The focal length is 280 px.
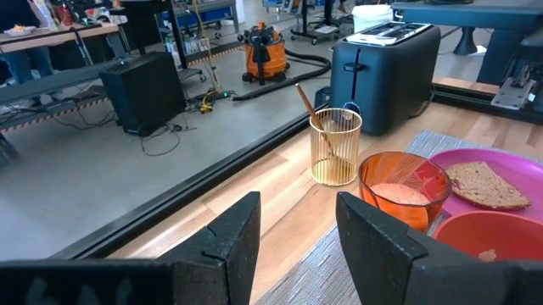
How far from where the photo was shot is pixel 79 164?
2.22m

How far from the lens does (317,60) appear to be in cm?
392.5

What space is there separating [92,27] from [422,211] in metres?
2.88

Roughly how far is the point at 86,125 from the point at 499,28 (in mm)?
3283

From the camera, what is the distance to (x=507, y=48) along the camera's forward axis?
34.05 inches

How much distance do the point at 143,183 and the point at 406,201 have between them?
196.4 centimetres

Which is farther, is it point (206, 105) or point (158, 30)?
point (158, 30)

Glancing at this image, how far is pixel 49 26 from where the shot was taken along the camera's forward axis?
233.3 centimetres

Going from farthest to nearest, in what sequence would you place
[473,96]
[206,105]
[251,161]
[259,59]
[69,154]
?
1. [259,59]
2. [206,105]
3. [69,154]
4. [473,96]
5. [251,161]

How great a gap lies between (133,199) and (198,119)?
1120mm

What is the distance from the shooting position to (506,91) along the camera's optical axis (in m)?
0.63

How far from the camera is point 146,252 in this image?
36.6 centimetres

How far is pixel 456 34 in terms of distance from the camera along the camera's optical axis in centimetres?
399.9

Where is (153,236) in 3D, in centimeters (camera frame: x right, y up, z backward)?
(-17.0, -11.6, -38.8)

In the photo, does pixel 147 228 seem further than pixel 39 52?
No

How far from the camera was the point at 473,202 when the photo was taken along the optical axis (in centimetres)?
37.8

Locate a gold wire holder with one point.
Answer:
(334,148)

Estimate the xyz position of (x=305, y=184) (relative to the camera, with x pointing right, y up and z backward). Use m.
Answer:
(0.052, -0.048, -0.454)
